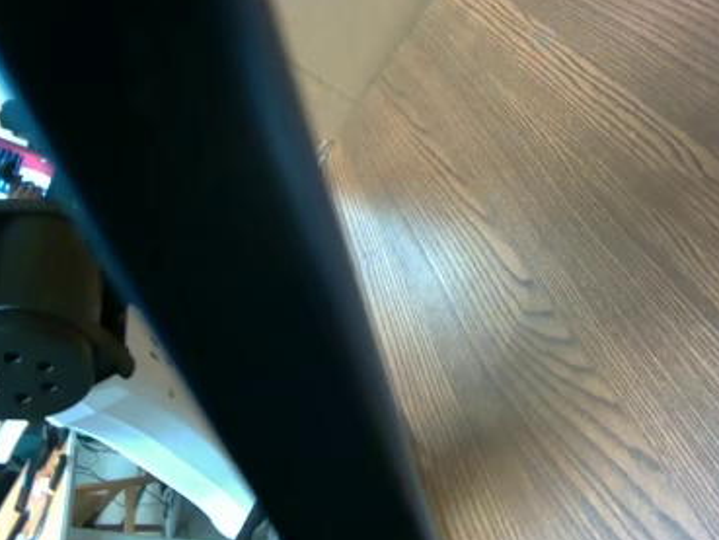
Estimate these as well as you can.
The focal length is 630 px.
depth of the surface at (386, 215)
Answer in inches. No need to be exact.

roughly 29 inches

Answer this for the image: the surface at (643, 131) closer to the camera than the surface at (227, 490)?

no

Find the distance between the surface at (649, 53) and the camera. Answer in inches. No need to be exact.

roughly 20 inches

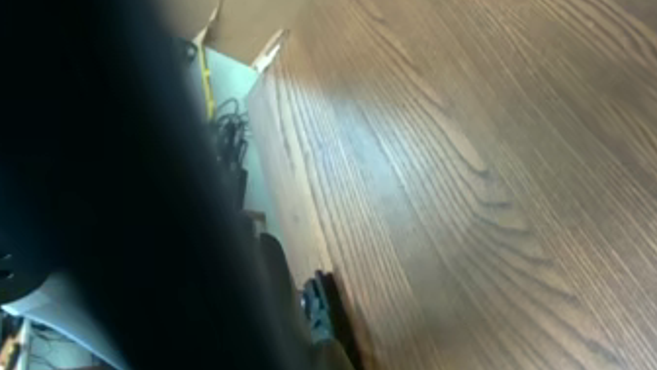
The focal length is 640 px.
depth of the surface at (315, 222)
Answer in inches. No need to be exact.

roughly 28 inches

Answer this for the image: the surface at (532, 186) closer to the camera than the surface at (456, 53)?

yes

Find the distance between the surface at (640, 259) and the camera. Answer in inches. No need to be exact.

roughly 16 inches

